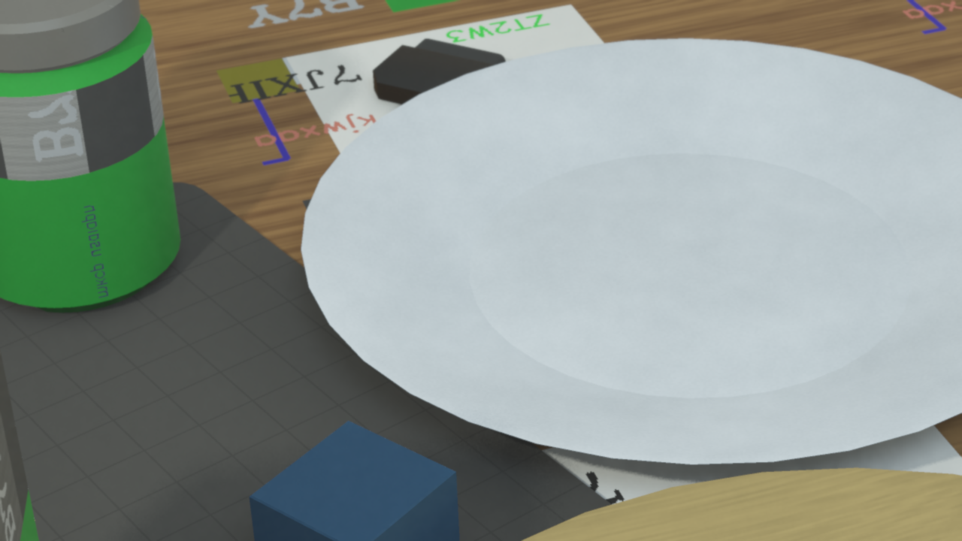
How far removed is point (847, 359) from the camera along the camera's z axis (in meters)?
0.573

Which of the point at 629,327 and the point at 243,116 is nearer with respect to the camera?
the point at 629,327

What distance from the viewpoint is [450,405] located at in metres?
0.534

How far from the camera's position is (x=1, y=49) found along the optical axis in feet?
1.823

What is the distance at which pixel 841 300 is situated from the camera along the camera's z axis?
0.597 m

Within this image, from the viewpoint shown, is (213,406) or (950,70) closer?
(213,406)

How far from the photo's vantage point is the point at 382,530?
475 millimetres

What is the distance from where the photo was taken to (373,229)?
618 millimetres

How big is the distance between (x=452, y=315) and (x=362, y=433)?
0.092 meters

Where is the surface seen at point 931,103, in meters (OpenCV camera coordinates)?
(0.145, -0.054, 0.661)

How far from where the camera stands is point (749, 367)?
0.572m

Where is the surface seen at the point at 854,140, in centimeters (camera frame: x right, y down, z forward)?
(12.0, -4.2, 66.0)

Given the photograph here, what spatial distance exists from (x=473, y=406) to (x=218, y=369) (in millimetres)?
86

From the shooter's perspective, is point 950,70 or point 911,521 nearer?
point 911,521

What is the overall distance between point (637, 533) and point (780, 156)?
20.7 cm

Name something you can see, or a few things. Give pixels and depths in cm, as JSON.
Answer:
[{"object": "plug", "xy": [427, 68], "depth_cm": 71.3}]

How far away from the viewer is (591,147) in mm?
670

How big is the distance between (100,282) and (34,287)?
1.9cm
